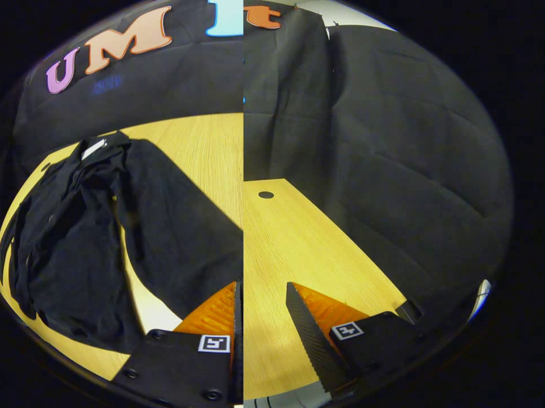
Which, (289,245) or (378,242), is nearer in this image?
(289,245)

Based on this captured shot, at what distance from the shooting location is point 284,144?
0.78m

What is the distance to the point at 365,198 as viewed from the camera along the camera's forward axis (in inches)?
33.95

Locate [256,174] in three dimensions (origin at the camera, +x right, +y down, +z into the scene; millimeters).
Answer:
(-65, -146, 791)

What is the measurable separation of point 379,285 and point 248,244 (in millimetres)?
314

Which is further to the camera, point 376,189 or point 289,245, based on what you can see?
point 376,189

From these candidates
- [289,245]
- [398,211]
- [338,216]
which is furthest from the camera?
[338,216]

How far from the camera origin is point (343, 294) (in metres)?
0.29

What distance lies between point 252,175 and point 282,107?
0.36 m

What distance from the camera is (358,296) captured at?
0.29m

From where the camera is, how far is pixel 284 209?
0.57 m

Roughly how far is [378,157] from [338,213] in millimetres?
429

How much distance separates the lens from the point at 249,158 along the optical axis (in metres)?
0.75

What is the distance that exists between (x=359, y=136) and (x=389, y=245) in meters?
0.61

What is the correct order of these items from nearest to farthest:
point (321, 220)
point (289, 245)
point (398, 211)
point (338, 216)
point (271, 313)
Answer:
point (271, 313), point (289, 245), point (321, 220), point (398, 211), point (338, 216)

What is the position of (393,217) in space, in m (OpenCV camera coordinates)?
(0.587, 0.055, 0.764)

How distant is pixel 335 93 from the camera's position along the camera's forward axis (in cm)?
74.4

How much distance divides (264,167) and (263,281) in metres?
0.58

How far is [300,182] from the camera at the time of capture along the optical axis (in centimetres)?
90.7

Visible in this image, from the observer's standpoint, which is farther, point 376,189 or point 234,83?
point 376,189

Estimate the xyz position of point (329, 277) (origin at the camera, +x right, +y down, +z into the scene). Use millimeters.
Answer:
(120, 159, 335)

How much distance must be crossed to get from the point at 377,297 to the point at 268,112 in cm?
76.4

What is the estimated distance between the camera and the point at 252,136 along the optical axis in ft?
2.31
